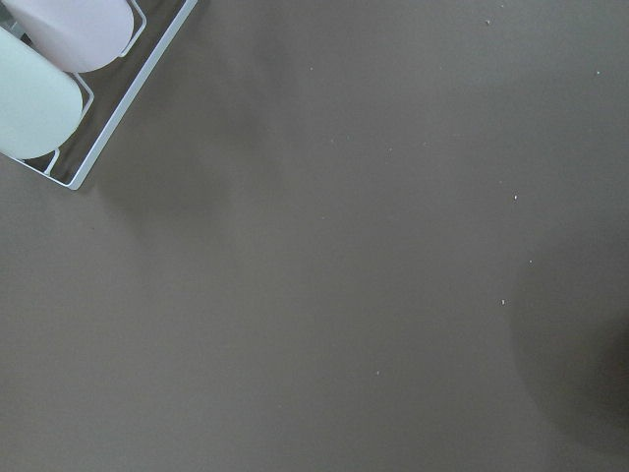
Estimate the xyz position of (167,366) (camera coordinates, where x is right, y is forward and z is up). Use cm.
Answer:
(-12.8, 39.6, -11.0)

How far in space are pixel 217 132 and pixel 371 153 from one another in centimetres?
14.4

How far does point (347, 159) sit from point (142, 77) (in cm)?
20.7

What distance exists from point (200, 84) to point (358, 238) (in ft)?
0.681

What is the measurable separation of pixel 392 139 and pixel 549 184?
0.153m

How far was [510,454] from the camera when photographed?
15.52 inches

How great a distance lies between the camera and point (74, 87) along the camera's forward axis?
338 millimetres

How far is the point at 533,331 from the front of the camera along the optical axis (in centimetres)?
40.9

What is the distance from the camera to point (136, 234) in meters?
0.411

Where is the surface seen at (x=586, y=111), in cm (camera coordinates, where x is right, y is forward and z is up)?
(26.1, 43.9, 12.2)

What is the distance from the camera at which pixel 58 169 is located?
16.30 inches

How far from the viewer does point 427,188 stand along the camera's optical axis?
1.392 ft

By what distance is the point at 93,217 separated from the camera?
41.2cm

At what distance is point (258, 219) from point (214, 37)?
0.183 meters

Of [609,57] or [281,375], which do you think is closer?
[281,375]

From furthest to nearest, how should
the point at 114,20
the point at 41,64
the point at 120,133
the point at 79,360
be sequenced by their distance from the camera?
the point at 120,133
the point at 79,360
the point at 114,20
the point at 41,64

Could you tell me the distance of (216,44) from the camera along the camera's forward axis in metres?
0.437

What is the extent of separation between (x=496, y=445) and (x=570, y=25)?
407 mm

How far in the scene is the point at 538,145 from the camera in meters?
0.433

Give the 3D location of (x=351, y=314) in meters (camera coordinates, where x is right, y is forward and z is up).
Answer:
(0.032, 0.407, -0.067)

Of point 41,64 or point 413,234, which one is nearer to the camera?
point 41,64

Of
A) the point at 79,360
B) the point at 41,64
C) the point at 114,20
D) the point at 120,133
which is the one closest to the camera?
the point at 41,64

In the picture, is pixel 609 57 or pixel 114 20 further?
pixel 609 57
